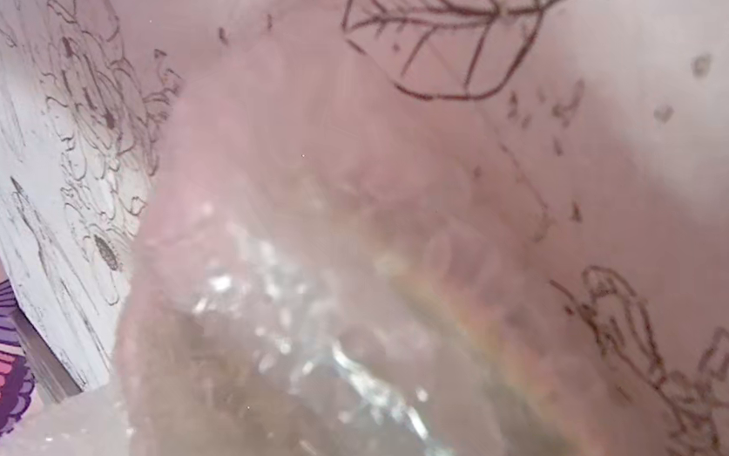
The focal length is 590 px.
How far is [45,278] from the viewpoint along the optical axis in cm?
42.4

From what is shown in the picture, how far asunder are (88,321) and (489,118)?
0.34 metres

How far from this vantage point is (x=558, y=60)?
0.07m

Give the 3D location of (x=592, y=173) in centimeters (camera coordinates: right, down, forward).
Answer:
(2.9, -0.7, 7.1)

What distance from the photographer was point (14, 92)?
11.84 inches

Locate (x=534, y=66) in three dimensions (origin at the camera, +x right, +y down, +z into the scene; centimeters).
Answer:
(2.2, -1.9, 7.2)

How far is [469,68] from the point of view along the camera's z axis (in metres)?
0.08

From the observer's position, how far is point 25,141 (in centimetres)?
31.8

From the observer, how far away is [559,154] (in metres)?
0.07

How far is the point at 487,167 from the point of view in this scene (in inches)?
3.33

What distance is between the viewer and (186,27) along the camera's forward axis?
0.14 meters

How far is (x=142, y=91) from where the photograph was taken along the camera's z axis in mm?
177

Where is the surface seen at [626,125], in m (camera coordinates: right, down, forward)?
(0.031, -0.011, 0.065)

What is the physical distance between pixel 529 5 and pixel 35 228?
382mm

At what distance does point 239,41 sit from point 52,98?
158 mm
